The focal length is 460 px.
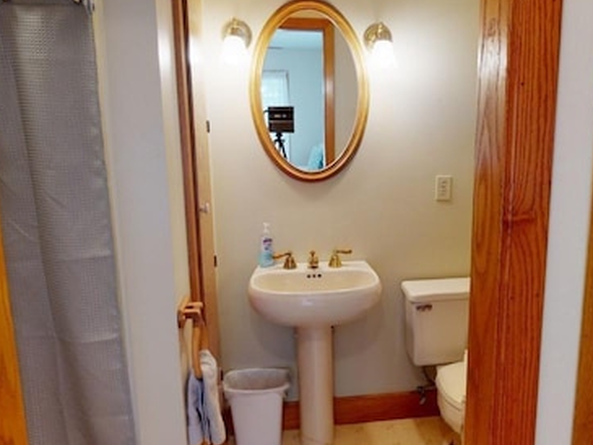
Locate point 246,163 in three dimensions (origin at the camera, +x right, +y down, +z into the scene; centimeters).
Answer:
(-22, -27, 218)

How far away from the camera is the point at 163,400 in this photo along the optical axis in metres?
1.45

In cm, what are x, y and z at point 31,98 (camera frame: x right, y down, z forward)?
(-70, -34, 137)

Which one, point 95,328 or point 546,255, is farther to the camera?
point 95,328

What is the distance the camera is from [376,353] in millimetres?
2350

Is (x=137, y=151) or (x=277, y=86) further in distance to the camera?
(x=277, y=86)

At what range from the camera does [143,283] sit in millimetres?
1378

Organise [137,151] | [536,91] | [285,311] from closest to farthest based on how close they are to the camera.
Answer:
[536,91], [137,151], [285,311]

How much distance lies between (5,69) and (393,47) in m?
1.48

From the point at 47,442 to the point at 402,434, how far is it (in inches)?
60.6

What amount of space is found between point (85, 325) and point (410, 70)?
1.67 metres

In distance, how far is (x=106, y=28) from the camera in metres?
1.27

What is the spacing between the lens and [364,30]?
2.09 metres

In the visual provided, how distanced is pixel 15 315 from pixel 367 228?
1.40 meters

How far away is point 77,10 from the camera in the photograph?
1345 millimetres

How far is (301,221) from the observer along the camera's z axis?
222 cm

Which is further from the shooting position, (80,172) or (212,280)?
(212,280)

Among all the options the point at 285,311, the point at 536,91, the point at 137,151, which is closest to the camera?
the point at 536,91

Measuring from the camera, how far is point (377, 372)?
2363mm

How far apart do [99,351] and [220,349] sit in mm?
884

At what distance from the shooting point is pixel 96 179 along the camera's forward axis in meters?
1.41

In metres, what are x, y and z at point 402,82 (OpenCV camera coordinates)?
(0.51, -0.67, 2.13)

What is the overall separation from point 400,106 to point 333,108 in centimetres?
32
